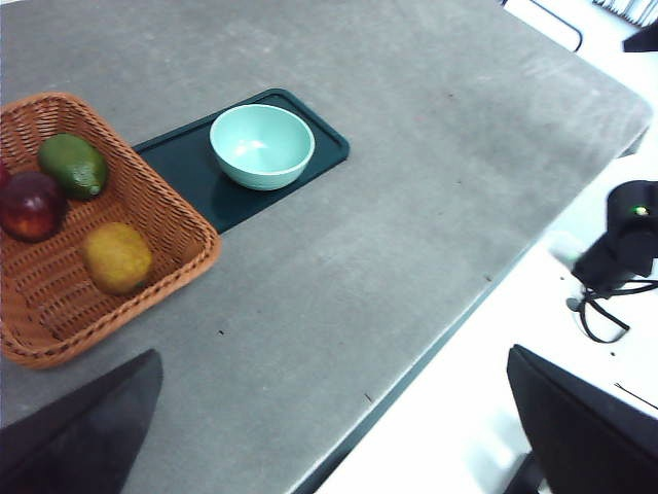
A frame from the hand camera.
the brown wicker basket depth (from camera) ... 0.463 metres.
the empty mint-green bowl z distance from camera ... 0.610 metres.
the empty mint-green bowl width across ... 0.125 metres.
est. distance the golden fruit at (118, 258) to the brown wicker basket at (176, 211) ... 0.071 metres.
